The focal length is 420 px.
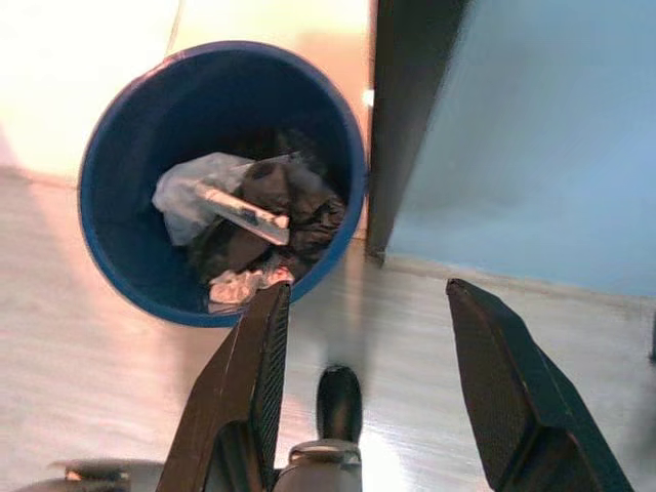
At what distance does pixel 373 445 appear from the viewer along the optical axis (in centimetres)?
60.1

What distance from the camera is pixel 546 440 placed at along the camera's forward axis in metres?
0.065

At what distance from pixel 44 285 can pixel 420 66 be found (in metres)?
0.776

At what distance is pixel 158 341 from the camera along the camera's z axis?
0.677 meters

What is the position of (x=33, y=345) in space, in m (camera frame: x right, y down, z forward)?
(-0.506, 0.177, 0.690)

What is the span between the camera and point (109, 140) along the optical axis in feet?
1.446

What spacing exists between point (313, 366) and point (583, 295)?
41.6cm

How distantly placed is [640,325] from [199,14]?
0.912 m

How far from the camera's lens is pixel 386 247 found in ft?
1.781

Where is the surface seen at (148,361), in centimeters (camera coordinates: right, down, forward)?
(-30.2, 19.7, 67.4)

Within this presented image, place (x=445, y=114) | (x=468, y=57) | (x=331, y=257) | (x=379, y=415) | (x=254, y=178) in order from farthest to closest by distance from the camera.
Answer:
(x=379, y=415) > (x=254, y=178) > (x=331, y=257) > (x=445, y=114) > (x=468, y=57)

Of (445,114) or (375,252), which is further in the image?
(375,252)

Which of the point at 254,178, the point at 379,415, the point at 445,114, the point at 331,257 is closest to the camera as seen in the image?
the point at 445,114

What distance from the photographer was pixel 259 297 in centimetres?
9.6

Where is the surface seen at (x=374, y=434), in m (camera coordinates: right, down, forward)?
(0.064, 0.284, 0.604)

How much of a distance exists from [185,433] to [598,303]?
690 mm

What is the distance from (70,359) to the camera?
68.3 centimetres

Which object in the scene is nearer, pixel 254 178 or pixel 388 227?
pixel 388 227

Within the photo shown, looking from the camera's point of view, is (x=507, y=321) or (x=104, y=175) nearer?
(x=507, y=321)

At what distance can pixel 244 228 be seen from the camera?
0.521m

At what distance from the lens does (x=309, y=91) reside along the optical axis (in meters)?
0.451

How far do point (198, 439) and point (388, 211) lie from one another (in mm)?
310

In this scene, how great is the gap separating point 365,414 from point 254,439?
59.2cm
